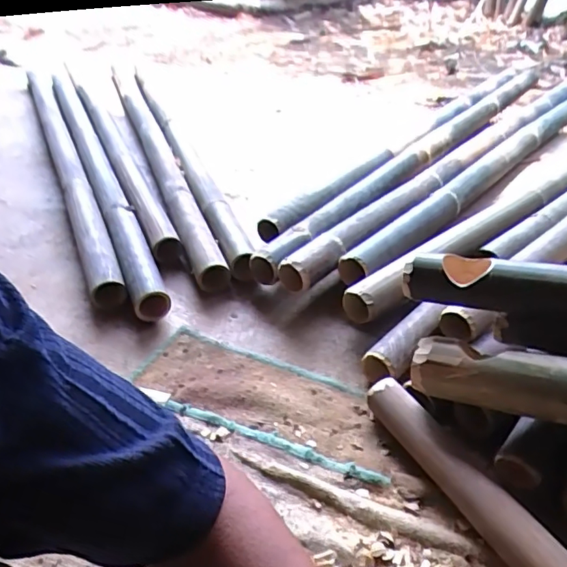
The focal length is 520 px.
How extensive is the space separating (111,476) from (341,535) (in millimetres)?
425

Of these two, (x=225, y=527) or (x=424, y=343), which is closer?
(x=225, y=527)

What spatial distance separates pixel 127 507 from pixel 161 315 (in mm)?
633

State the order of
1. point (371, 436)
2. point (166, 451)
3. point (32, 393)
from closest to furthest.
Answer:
point (32, 393)
point (166, 451)
point (371, 436)

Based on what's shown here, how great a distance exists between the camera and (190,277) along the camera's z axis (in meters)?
0.930

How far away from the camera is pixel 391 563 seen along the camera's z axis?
1.783 feet

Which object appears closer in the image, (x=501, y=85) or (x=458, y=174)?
(x=458, y=174)

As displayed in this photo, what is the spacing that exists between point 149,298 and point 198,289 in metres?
0.110

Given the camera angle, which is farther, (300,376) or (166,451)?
(300,376)

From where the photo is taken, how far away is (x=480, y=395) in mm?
595

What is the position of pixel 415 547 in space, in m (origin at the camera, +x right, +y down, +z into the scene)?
(0.141, 0.283, 0.557)

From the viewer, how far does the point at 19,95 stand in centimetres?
169.7

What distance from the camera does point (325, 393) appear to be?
738 millimetres

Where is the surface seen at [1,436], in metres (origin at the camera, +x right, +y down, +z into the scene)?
(-0.106, 0.058, 0.195)

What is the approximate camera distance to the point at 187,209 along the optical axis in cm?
105.8

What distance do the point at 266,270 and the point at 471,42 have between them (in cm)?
205.1

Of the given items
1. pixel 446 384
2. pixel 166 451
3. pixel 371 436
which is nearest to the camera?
pixel 166 451

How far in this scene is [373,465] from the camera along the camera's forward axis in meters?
0.637

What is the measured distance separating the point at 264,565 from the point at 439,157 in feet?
3.775

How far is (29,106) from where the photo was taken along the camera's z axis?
1.591 meters

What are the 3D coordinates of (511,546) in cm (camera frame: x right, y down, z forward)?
(23.3, 26.9, 53.1)

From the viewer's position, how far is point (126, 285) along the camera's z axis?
879mm

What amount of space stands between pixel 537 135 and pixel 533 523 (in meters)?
1.096
